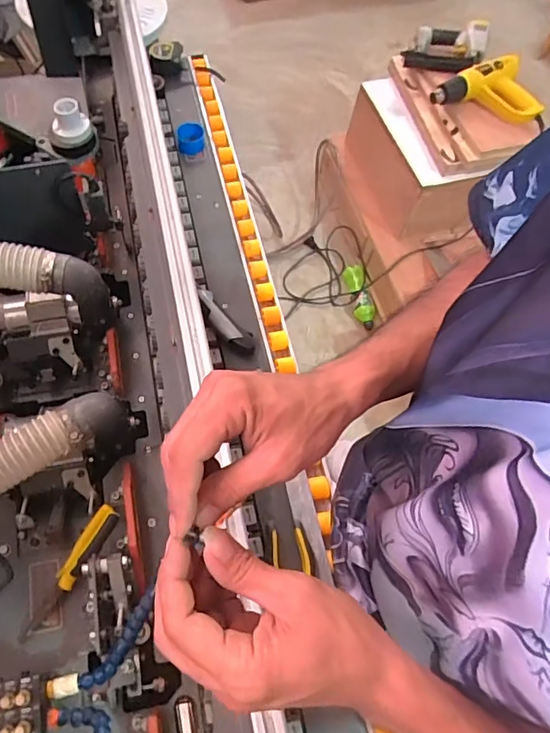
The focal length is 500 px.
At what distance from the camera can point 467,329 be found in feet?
1.12

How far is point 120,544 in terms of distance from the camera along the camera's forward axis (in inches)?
22.78

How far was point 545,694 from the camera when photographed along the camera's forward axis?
0.790 ft

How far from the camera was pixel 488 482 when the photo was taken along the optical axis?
27.4 cm

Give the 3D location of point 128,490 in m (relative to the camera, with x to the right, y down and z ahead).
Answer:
(-0.181, 0.150, 0.594)

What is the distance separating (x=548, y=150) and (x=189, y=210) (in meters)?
0.60

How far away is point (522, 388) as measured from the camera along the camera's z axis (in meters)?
0.26

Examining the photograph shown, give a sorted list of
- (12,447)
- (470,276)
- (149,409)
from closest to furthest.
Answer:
1. (470,276)
2. (12,447)
3. (149,409)

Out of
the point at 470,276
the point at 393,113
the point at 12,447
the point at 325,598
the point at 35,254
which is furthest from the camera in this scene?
the point at 393,113

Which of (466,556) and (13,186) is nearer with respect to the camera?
(466,556)

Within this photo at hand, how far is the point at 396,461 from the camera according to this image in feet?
1.31

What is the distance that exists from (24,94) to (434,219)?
1131mm

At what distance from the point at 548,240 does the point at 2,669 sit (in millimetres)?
641

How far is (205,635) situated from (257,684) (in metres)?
0.04

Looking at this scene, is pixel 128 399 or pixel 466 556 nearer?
pixel 466 556

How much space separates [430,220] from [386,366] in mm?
1293

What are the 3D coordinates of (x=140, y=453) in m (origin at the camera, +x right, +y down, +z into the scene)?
(-0.182, 0.115, 0.652)

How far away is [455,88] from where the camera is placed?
1.38m

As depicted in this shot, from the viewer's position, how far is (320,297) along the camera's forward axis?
168.3 centimetres

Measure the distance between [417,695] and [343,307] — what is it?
1.40 metres

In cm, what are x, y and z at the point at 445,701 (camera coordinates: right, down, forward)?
(9.1, 18.3, 29.2)

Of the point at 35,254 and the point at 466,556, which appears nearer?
the point at 466,556

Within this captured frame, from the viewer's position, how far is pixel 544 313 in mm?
257
